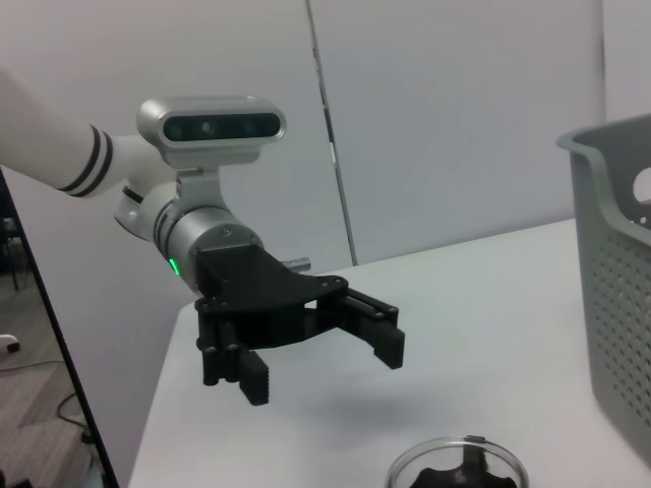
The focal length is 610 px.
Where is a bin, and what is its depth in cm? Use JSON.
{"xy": [615, 255], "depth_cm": 36.1}
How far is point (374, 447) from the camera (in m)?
0.450
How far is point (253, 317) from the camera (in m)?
0.358
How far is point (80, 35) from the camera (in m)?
0.714
